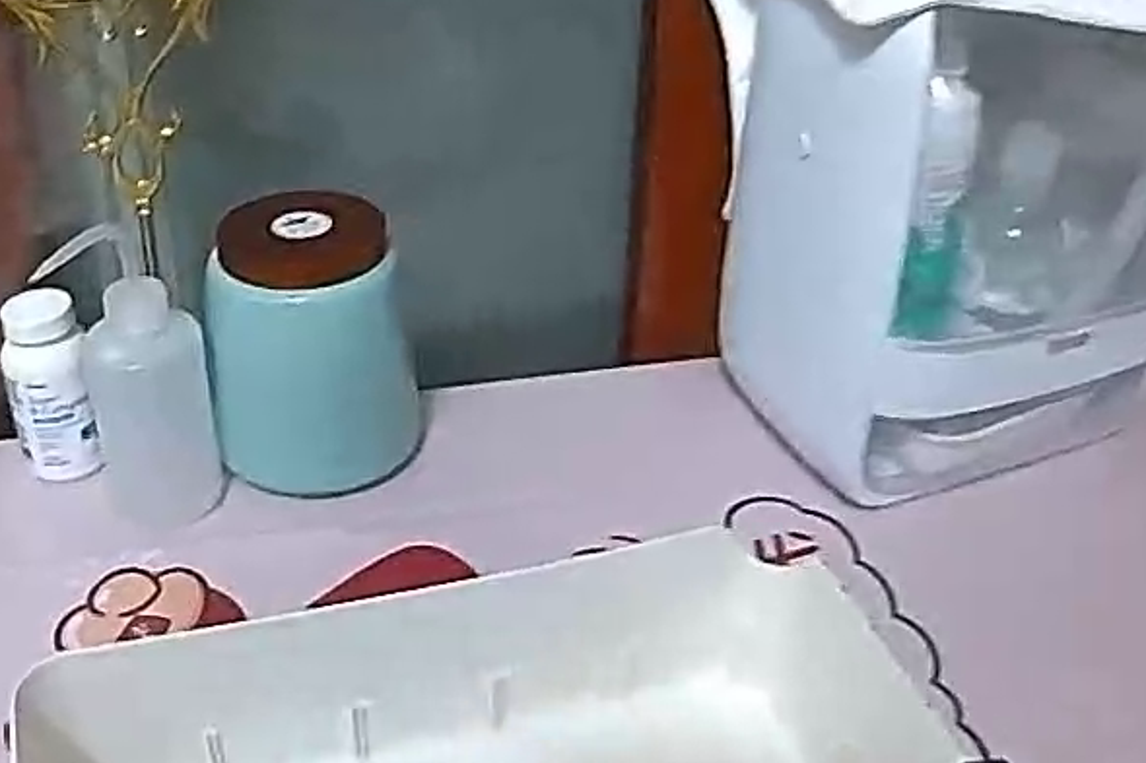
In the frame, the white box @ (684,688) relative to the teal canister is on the right.
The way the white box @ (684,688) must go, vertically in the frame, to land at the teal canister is up.
